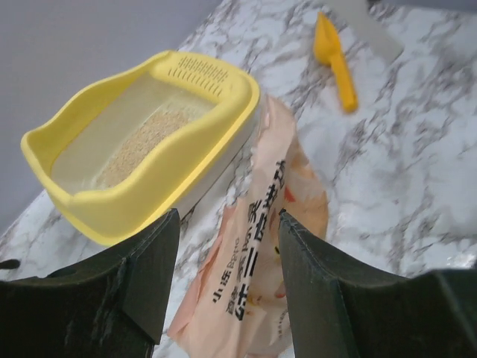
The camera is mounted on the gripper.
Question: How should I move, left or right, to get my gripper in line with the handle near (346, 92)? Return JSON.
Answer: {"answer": "right"}

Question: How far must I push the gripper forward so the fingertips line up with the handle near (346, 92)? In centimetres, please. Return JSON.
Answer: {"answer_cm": 34.8}

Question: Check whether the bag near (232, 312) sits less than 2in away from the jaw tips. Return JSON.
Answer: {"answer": false}

